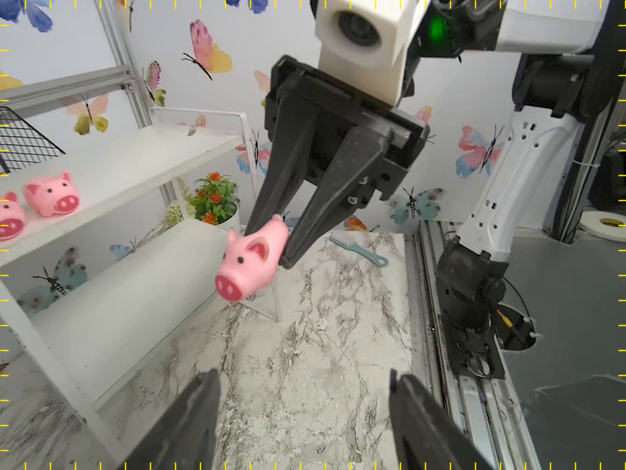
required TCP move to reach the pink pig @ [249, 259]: 23 mm to the left, 9 mm up and 51 mm forward
